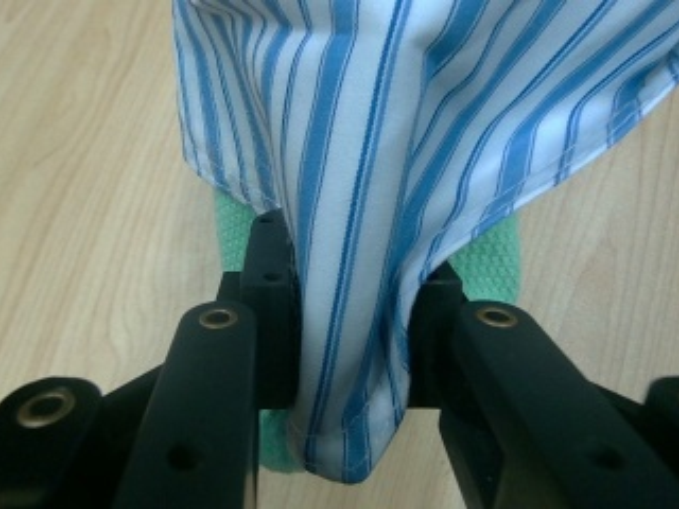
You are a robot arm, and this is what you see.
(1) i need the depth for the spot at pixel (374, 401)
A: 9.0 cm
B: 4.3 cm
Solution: A
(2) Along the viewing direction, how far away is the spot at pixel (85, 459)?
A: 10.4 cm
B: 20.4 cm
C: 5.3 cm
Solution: C
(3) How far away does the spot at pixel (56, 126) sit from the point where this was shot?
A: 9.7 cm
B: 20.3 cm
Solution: B
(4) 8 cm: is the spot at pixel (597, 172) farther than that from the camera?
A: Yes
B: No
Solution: A
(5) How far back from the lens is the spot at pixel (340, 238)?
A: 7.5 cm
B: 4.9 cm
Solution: A
